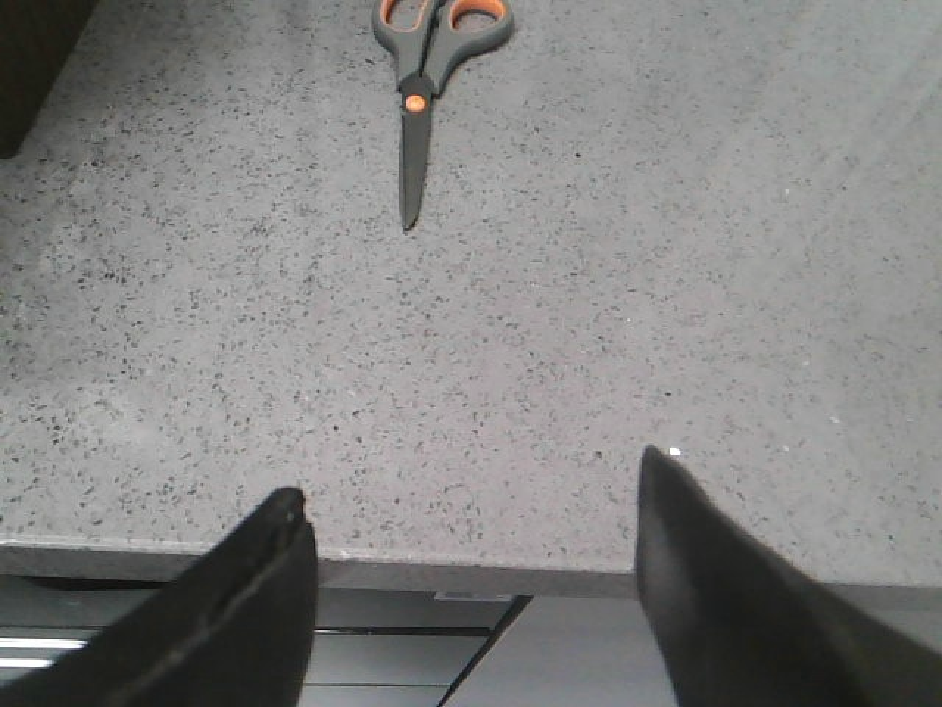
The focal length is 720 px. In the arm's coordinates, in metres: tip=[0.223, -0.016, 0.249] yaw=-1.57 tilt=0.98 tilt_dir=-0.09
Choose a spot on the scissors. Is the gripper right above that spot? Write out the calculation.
Scissors: pixel (427, 50)
Going straight down, the gripper lands at: (433, 694)
Gap right in the image ≈ -0.009 m
Gap up in the image ≈ 0.321 m
Image right, in the arm's axes = (cos(yaw), sin(yaw)) = (cos(-1.57), sin(-1.57)) = (0.001, -1.000)
Image up, in the arm's axes = (-sin(yaw), cos(yaw)) = (1.000, 0.001)
Move = gap right × image right + gap up × image up = -0.009 × (0.001, -1.000) + 0.321 × (1.000, 0.001) = (0.321, 0.009) m
Goal = tip + move = (0.223, -0.016) + (0.321, 0.009) = (0.544, -0.007) m
Distance to move = √(0.321² + 0.009²) = 0.321 m
Lined up (within 0.02 m)? 0.321 ≥ 0.02, so no
